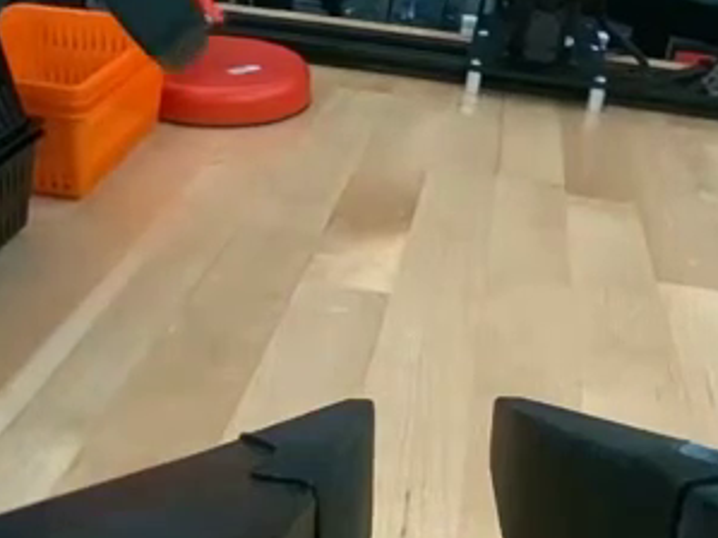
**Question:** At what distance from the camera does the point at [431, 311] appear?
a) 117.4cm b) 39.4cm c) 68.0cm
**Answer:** b

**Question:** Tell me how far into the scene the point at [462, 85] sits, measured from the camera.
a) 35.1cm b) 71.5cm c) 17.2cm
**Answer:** b

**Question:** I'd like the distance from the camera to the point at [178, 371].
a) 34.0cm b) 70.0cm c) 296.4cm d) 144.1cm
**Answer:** a

